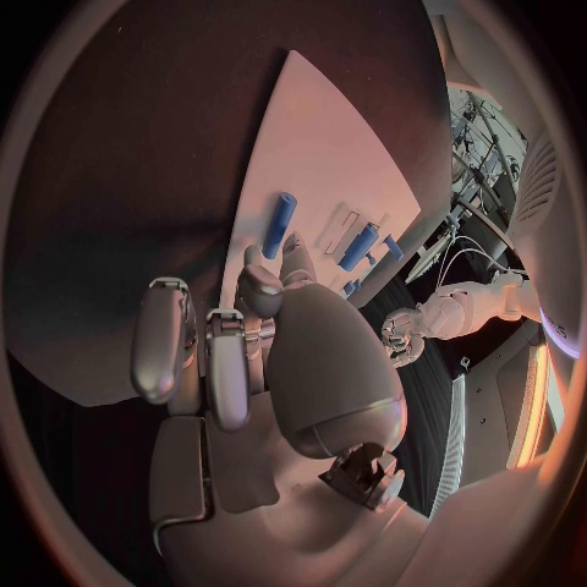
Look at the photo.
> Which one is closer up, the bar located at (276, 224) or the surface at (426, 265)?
bar located at (276, 224)
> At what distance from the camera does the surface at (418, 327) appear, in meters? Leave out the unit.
0.351
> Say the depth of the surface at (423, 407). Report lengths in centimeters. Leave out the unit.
120.4
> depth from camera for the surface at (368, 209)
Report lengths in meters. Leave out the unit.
0.191
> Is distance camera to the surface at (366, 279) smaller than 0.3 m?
nope
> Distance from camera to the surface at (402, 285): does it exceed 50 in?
yep
